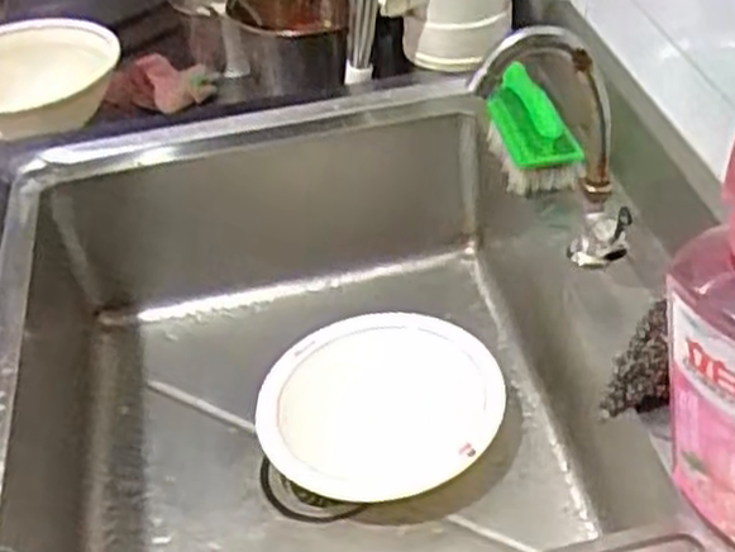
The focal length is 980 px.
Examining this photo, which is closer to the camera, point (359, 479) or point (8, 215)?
point (359, 479)

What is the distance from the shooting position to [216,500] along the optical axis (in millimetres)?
851

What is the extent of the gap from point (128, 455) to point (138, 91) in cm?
49.5

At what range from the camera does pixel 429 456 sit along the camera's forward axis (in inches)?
31.36

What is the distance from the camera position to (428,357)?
0.889 metres

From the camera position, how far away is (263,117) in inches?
37.54

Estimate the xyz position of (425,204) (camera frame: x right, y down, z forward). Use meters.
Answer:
(0.063, -0.076, 1.036)

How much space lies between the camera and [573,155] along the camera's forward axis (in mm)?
806

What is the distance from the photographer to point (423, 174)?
1.008 meters

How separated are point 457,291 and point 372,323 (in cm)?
11.1

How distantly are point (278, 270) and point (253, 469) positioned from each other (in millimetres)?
319

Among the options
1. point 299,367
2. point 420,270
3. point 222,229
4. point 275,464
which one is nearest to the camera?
point 275,464

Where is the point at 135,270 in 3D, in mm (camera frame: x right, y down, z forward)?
(-261, -7, 1151)

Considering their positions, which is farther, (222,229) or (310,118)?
(222,229)

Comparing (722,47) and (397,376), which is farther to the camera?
(722,47)

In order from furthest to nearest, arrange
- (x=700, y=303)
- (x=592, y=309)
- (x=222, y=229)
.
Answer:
1. (x=222, y=229)
2. (x=592, y=309)
3. (x=700, y=303)

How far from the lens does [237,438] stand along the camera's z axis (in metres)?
0.899

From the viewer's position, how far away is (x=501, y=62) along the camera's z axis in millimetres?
639

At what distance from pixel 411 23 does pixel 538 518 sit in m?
0.495

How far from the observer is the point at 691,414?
51.3cm

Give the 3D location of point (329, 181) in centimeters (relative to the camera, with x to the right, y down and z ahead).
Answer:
(-3.9, -10.1, 105.9)

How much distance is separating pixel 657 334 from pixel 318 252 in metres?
0.549

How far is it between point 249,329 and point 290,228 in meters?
0.148
